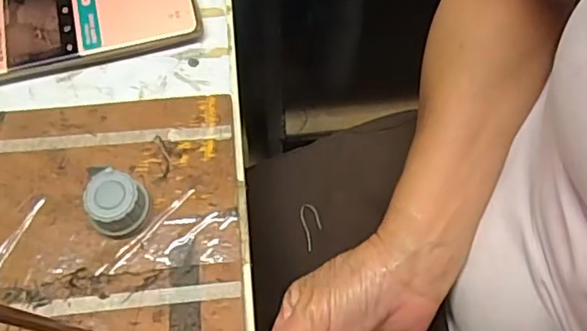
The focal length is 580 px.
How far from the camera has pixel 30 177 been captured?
377 millimetres

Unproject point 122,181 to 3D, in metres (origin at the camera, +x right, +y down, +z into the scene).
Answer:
(-0.102, 0.009, 0.348)

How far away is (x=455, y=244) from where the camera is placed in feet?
1.092

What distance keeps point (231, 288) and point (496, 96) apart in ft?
0.635

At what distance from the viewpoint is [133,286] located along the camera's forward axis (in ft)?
1.153

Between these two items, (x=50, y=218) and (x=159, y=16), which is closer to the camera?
(x=50, y=218)

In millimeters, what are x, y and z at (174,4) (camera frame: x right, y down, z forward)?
(-90, -122, 430)

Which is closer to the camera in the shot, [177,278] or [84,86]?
[177,278]

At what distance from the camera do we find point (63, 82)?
0.418 m

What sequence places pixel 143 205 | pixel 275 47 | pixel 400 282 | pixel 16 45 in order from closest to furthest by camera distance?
1. pixel 400 282
2. pixel 143 205
3. pixel 16 45
4. pixel 275 47

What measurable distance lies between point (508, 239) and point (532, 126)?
7.0 cm

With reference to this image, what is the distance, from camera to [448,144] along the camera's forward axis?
33.7 centimetres

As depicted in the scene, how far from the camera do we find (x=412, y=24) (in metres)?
0.945

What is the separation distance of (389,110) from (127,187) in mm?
738

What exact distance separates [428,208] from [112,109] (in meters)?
0.221

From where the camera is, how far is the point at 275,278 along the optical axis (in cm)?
44.0

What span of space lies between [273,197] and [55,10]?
21.9cm

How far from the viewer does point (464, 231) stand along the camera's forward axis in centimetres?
33.4

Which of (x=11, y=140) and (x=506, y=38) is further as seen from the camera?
(x=11, y=140)

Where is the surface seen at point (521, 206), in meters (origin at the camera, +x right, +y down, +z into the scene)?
(0.127, 0.022, 0.323)

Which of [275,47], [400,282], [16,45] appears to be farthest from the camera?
[275,47]

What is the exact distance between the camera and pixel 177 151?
385mm

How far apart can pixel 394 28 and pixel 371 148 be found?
0.562 metres
